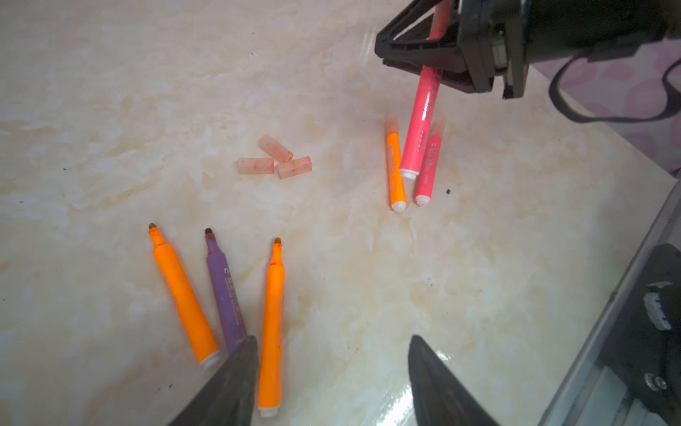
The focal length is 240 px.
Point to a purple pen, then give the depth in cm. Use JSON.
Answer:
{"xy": [225, 295], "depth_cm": 18.8}

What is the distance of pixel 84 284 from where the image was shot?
0.188 metres

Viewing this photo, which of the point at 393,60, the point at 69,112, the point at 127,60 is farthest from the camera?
the point at 127,60

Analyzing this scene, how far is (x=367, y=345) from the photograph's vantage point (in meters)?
0.201

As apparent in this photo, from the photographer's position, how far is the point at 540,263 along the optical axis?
26.4cm

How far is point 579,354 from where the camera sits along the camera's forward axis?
22.7cm

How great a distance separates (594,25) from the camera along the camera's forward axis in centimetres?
11.7

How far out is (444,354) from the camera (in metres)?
0.208

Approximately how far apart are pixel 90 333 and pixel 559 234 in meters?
0.469

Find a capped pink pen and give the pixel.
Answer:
[427,170]

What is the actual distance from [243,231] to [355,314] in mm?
126

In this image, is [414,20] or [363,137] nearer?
[414,20]

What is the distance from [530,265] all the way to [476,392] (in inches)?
5.67

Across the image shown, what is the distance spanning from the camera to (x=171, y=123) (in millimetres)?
267

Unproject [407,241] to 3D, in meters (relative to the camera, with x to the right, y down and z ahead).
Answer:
(0.079, 0.028, 0.250)

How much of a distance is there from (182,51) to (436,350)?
44.4cm

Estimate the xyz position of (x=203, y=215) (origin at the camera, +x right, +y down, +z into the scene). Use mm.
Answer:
(-122, 2, 227)

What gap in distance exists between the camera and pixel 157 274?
19.9cm

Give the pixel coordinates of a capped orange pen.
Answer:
[396,170]

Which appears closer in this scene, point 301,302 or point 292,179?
point 301,302
